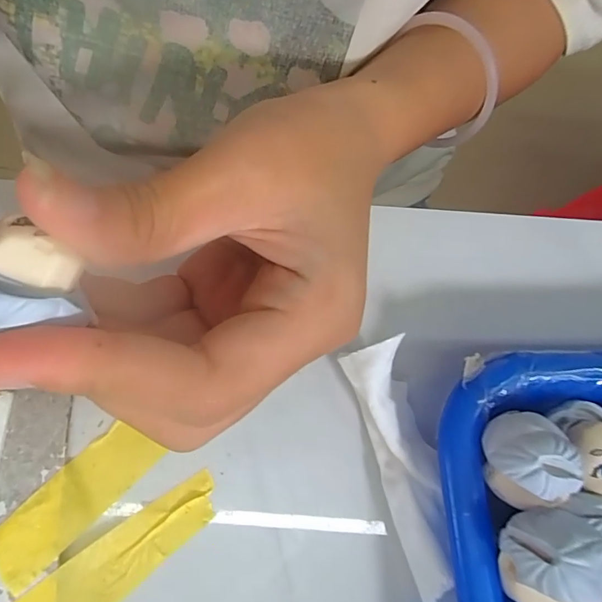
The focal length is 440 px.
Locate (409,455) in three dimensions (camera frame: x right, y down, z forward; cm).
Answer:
(3.3, 4.7, 14.1)

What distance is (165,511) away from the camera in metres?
0.142

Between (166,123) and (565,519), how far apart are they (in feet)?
0.753

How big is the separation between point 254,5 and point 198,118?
5.9 cm

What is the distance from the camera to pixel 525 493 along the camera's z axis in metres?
0.119

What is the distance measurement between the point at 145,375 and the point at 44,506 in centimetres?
8.9

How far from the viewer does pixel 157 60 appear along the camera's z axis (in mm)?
211

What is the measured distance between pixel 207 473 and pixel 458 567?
77 mm

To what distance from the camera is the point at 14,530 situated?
0.434 ft

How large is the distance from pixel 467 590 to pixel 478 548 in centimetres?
1.1

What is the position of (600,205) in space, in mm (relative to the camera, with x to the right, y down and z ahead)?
(560, -183, 874)

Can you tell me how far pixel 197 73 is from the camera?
0.697 ft

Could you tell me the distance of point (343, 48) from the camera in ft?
0.595

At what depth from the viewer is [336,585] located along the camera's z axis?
14.1 cm

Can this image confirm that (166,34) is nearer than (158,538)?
No

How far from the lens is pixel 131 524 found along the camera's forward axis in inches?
5.46

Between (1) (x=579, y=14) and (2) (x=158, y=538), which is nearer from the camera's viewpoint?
(2) (x=158, y=538)

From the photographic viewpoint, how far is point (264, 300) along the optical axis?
0.336 ft

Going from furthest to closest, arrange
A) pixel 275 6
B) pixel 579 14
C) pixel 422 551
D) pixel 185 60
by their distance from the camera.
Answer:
pixel 579 14, pixel 185 60, pixel 275 6, pixel 422 551

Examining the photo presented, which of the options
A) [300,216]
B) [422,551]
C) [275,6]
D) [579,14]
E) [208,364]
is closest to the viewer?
[208,364]

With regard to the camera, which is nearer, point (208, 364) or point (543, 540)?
point (208, 364)

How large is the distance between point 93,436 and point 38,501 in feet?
0.078

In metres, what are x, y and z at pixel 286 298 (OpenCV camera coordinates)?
(-0.004, -0.001, 0.101)
